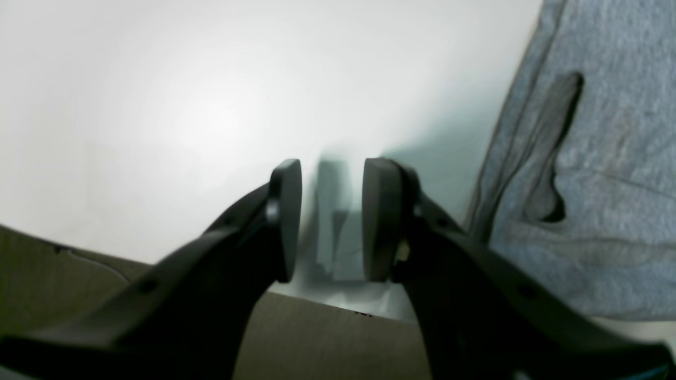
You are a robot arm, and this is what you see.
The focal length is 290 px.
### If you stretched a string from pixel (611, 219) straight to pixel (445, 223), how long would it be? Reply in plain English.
The straight-line distance between pixel (611, 219) and pixel (445, 223) is 12.2 cm.

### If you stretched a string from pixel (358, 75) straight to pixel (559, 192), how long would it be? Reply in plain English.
The straight-line distance between pixel (358, 75) and pixel (559, 192) is 11.5 cm.

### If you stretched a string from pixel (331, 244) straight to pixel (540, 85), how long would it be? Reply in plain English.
The straight-line distance between pixel (331, 244) and pixel (540, 85) is 12.7 cm.

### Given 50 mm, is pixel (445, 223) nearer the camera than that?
Nope

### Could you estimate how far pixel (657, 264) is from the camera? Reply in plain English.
Pixel (657, 264) lies at roughly 15.1 cm from the camera.

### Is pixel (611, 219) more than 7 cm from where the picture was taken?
Yep

